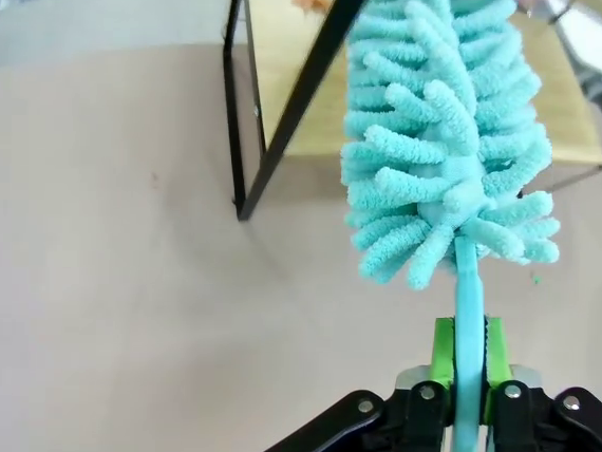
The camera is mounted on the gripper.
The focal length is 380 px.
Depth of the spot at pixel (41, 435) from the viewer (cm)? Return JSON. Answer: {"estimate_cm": 24.7}
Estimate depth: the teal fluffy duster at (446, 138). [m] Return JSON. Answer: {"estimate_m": 0.124}
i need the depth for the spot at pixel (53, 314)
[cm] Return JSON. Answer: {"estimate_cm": 28.5}
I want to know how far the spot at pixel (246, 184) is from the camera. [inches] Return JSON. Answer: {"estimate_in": 15.4}
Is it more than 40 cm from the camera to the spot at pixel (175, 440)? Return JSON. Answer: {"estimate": false}
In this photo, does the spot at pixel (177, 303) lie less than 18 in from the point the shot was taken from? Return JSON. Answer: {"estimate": true}
